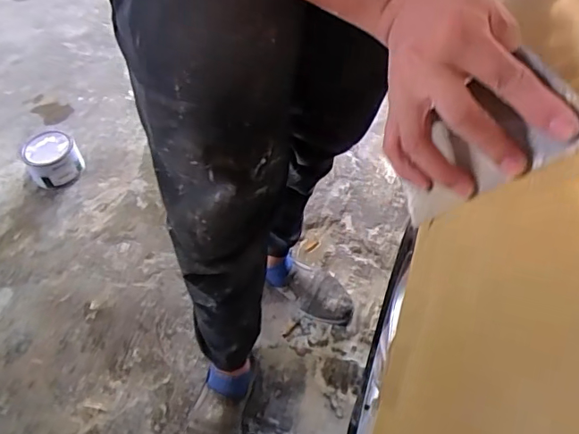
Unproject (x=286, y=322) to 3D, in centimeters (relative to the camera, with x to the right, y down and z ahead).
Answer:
(-0.7, 23.4, 112.0)

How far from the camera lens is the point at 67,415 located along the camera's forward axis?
0.983 metres

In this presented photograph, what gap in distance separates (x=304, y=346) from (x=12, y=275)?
685 millimetres

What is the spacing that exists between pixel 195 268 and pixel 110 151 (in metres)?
0.825

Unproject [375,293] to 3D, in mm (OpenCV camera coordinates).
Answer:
(199, 176, 1166)

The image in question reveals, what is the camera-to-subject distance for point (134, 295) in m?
1.148

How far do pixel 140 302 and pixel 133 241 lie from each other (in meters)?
0.175

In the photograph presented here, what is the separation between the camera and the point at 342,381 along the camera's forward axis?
1.043 metres

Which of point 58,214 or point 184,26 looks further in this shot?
point 58,214

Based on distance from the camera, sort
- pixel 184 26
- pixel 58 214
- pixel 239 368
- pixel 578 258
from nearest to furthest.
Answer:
pixel 578 258 → pixel 184 26 → pixel 239 368 → pixel 58 214

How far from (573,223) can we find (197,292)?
0.608 meters

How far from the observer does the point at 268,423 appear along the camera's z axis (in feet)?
3.225

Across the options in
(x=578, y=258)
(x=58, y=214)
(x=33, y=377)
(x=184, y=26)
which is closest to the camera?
(x=578, y=258)

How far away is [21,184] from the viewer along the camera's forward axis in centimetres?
135.2

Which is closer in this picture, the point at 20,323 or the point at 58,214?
the point at 20,323

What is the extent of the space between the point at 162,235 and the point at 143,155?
273 mm

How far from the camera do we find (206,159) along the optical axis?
583 mm

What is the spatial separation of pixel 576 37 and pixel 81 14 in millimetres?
1934

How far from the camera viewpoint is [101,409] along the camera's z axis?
994 mm

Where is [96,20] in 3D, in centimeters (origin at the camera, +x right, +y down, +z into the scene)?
(-73.4, -74.7, 192.0)

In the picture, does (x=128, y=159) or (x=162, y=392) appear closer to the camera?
(x=162, y=392)

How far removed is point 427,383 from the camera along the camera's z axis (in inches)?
11.78

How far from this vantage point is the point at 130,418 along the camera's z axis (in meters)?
0.986
